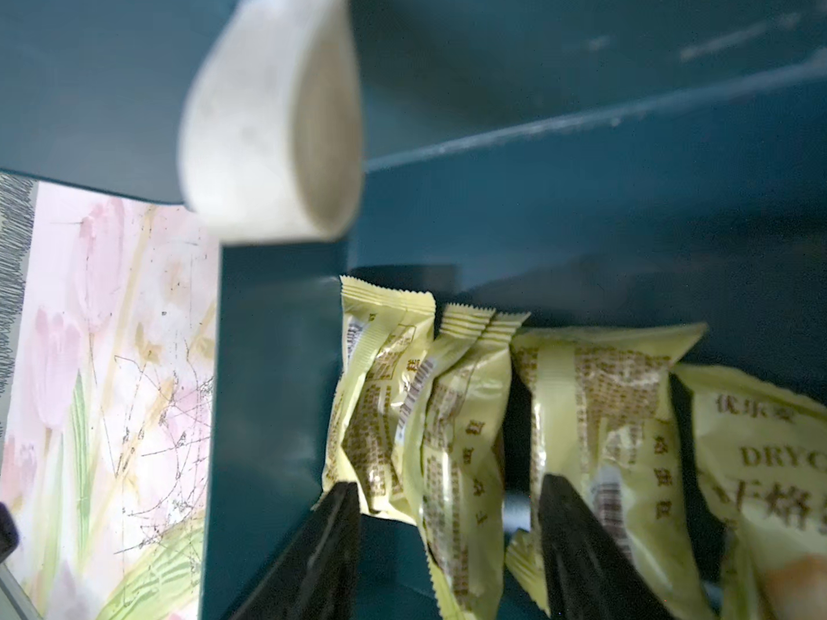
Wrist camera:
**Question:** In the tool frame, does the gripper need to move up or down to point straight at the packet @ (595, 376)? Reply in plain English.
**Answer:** Go up.

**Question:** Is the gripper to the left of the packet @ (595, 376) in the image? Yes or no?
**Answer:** yes

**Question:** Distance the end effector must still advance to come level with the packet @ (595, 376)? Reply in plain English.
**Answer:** Approximately 0.017 meters.

